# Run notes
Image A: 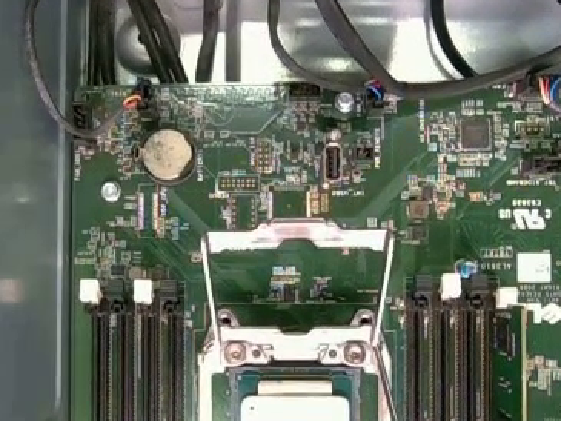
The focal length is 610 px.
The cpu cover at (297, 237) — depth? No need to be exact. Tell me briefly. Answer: The camera is 24 cm from the cpu cover at (297, 237).
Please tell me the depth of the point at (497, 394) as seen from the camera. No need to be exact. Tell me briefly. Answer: Around 23 cm.
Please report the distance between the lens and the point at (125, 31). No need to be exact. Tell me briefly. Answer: Its depth is about 27 cm.
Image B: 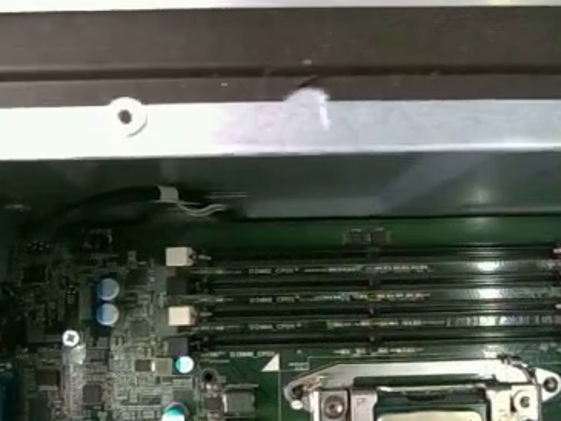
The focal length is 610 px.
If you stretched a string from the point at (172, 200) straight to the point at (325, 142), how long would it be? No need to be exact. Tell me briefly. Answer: Roughly 11 cm in a straight line.
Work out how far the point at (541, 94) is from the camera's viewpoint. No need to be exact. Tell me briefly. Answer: About 8 cm.
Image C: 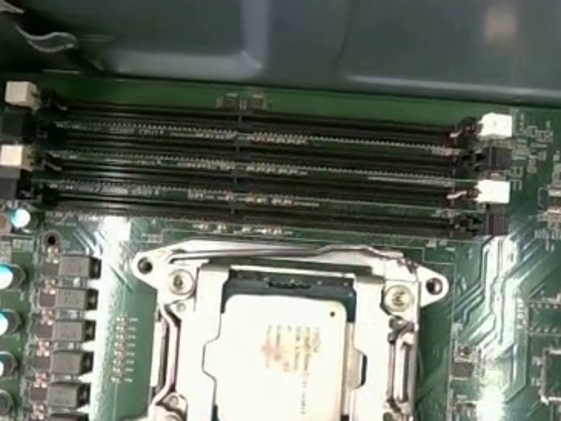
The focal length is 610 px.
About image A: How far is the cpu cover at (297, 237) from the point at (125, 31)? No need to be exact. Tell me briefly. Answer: They're about 12 cm apart.
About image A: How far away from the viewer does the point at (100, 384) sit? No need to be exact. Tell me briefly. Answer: It's roughly 23 cm from the lens.
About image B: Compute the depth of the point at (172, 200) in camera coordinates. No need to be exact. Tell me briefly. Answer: Depth: 19 cm.
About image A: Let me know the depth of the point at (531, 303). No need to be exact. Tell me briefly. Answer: That's 24 cm.
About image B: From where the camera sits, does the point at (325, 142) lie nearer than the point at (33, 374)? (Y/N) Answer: Y
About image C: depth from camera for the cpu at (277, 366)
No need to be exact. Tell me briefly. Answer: Around 19 cm.
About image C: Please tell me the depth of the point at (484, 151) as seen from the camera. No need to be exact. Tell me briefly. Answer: It's 19 cm away.
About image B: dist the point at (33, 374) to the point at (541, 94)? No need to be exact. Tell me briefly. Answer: Around 20 cm, point to point.
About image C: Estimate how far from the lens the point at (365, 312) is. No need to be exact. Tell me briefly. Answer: Somewhere near 19 cm.
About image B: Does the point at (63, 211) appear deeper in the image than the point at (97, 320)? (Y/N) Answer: N
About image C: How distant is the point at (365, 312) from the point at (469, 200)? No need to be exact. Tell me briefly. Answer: ~5 cm
